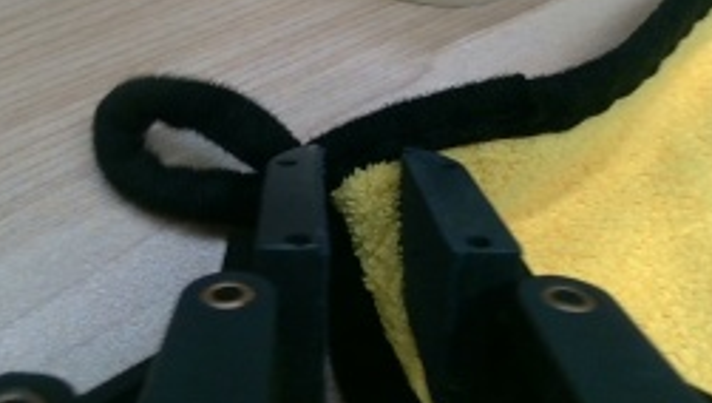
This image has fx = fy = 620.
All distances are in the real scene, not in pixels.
[request] Distance, the point at column 605, row 324 to the point at column 199, row 114?
[reply] Somewhere around 2.6 in.
[request] Depth reading at the point at column 157, row 72?
[reply] It's roughly 5.0 in from the lens.
[request] For this photo, is the point at column 199, row 114 or the point at column 605, row 324 closer to the camera?
[reply] The point at column 605, row 324 is closer to the camera.
[request] Taking depth into account, what's the distance between the point at column 157, row 72 and the point at column 24, row 265?
[reply] Straight line: 1.9 in.
